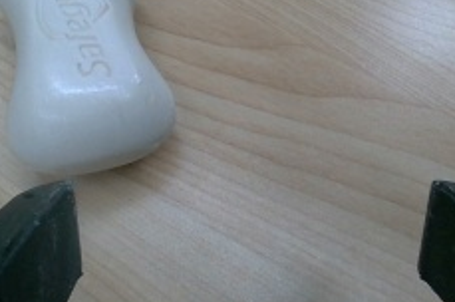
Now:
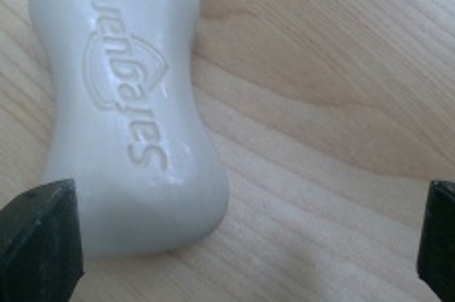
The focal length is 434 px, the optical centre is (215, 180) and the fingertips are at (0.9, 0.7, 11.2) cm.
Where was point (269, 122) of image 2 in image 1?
[211, 66]
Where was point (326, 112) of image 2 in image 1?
[262, 54]
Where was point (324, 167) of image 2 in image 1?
[266, 97]
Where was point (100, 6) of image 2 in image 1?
out of view
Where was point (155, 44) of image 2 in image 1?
out of view
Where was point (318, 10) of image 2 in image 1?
out of view
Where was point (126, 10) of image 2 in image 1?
out of view
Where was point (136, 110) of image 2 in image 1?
[82, 37]
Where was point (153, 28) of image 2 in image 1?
out of view
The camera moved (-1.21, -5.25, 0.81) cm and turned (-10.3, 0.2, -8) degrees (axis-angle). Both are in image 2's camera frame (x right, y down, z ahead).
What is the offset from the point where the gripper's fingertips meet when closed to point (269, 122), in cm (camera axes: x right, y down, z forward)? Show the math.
Match in image 1: (211, 66)
Lens distortion: small
Corrected for the turn = (211, 66) rotated by (10.3, -0.2, 8) degrees = (232, -22)
Shift in y = -22 − 122 = -144 px
Pixels from centre = -22 − 180 = -202 px
Depth = (focal length × move down − pixels from centre × move ahead) ÷ shift = (434 × (-5.25) − (-202) × 0.81) ÷ (-144) = (-2278.5 − (-163.62)) ÷ (-144) = -2114.88 ÷ (-144) = 14.7 cm
Right of the camera = (x − centre x) × depth ÷ focal length = (269 − 215) × 14.7 ÷ 434 = 1.8 cm
Down from the camera = (y − centre y) × depth ÷ focal length = (122 − 180) × 14.7 ÷ 434 = -2.0 cm
From the fingertips = (right, down, depth) − fingertips = (1.8, -2.0, 14.7) − (0.9, 0.7, 11.2) = (0.9, -2.7, 3.5) cm
If I closed now, would that point be between the fingertips? no
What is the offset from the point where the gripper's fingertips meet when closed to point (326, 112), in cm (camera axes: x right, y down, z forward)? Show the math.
Match in image 1: (262, 54)
Lens distortion: small
Corrected for the turn = (262, 54) rotated by (10.3, -0.2, 8) degrees = (288, -27)
Shift in y = -27 − 112 = -139 px
Pixels from centre = -27 − 180 = -207 px
Depth = (focal length × move down − pixels from centre × move ahead) ÷ shift = (434 × (-5.25) − (-207) × 0.81) ÷ (-139) = (-2278.5 − (-167.67)) ÷ (-139) = -2110.83 ÷ (-139) = 15.2 cm
Right of the camera = (x − centre x) × depth ÷ focal length = (326 − 215) × 15.2 ÷ 434 = 3.9 cm
Down from the camera = (y − centre y) × depth ÷ focal length = (112 − 180) × 15.2 ÷ 434 = -2.4 cm
From the fingertips = (right, down, depth) − fingertips = (3.9, -2.4, 15.2) − (0.9, 0.7, 11.2) = (3.0, -3.1, 4.0) cm
If I closed now, would that point be between the fingertips? no
